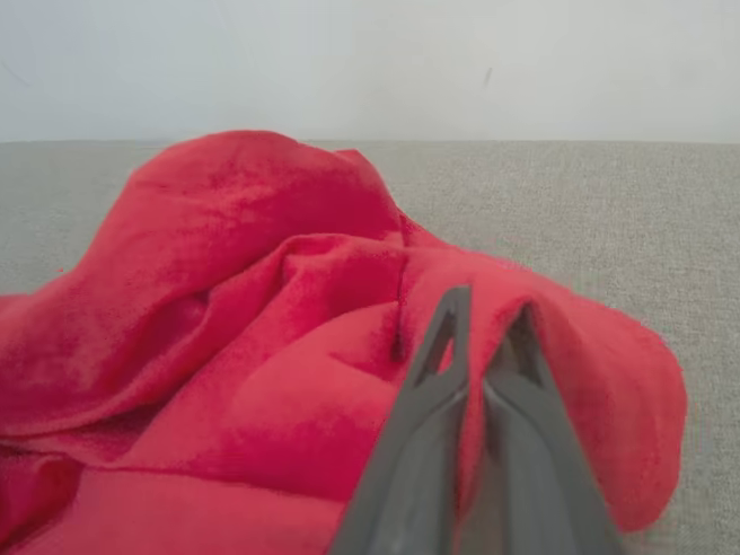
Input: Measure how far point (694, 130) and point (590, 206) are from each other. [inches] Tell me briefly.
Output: Roughly 11.1 inches.
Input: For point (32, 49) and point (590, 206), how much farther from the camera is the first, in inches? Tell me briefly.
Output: Something like 17.2 inches.
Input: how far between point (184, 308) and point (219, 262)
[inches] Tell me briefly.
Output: Straight line: 0.7 inches.
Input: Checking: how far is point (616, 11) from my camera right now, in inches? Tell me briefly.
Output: Approximately 17.8 inches.
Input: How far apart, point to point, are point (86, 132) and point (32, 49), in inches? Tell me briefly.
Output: Straight line: 4.1 inches.
